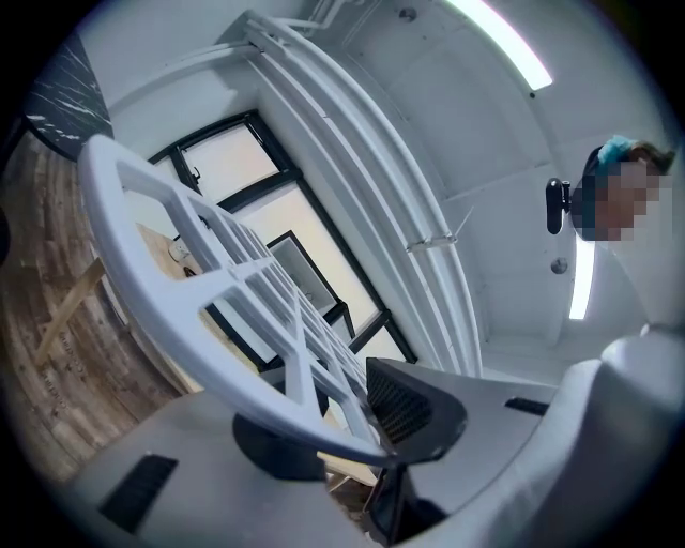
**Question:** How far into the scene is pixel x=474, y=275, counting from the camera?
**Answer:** 1.954m.

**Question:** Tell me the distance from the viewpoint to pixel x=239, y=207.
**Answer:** Pixel x=239, y=207 sits about 1.082m away.

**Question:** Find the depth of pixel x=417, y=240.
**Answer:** The camera is 1.119m from pixel x=417, y=240.

